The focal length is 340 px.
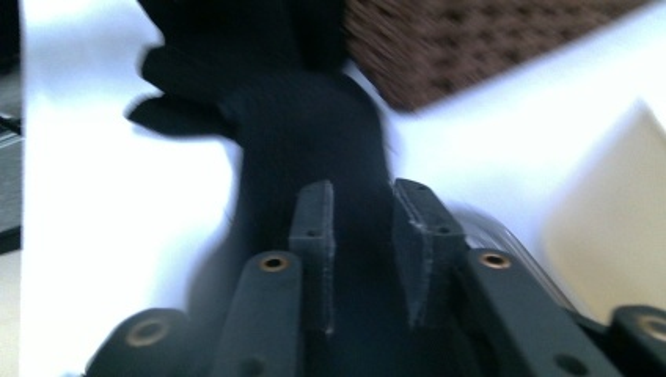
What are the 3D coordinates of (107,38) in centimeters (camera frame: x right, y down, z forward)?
(-15.3, -10.2, 23.1)

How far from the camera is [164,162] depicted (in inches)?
6.84

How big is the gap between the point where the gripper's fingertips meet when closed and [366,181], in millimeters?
15

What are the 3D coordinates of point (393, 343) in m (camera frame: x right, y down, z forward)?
(0.015, 0.037, 0.081)

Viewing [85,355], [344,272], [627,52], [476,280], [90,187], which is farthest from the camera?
[627,52]

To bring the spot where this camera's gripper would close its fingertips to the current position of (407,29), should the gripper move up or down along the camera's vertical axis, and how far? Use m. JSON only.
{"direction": "up", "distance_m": 0.071}

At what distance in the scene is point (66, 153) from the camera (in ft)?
0.594

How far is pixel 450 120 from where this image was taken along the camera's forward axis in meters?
0.176

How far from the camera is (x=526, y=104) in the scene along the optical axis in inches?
7.01

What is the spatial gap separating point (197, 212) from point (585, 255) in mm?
154

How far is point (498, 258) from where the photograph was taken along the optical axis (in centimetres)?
7.0

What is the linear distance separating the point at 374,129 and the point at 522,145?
0.073 metres

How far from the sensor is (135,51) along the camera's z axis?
0.222 m

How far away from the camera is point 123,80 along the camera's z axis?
208mm

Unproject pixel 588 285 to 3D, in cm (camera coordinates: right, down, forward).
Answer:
(8.9, 3.4, 11.8)

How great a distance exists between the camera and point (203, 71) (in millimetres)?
176

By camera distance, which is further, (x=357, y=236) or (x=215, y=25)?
(x=215, y=25)

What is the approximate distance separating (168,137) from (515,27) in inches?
7.25

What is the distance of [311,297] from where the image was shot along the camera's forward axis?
0.072 m

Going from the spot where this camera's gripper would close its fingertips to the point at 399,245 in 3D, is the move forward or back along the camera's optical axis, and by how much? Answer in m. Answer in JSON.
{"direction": "back", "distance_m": 0.022}

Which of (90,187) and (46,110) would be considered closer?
(90,187)

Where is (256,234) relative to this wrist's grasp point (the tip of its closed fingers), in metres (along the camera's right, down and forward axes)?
(-0.034, 0.009, 0.000)

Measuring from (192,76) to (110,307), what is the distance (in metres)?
0.114

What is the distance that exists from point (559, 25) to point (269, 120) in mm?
161

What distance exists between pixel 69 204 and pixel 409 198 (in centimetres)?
16.5

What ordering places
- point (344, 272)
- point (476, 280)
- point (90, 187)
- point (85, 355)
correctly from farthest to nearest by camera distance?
point (90, 187) > point (85, 355) > point (344, 272) > point (476, 280)

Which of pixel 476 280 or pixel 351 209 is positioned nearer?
pixel 476 280
